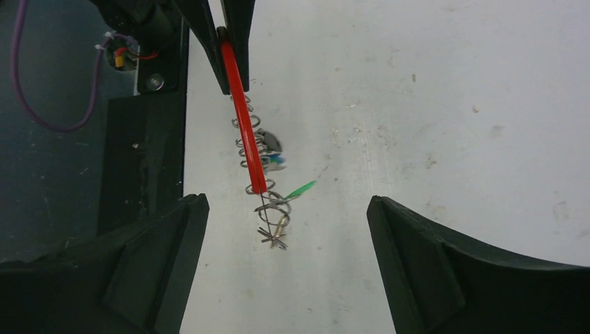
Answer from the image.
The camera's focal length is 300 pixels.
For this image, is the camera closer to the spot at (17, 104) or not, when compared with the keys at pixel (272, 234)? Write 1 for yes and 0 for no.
0
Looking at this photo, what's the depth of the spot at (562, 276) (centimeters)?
4.4
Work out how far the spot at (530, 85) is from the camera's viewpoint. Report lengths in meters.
0.404
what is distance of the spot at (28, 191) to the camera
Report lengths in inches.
19.0
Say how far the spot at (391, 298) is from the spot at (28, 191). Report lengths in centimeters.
59.1
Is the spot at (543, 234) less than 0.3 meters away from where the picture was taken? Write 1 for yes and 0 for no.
0
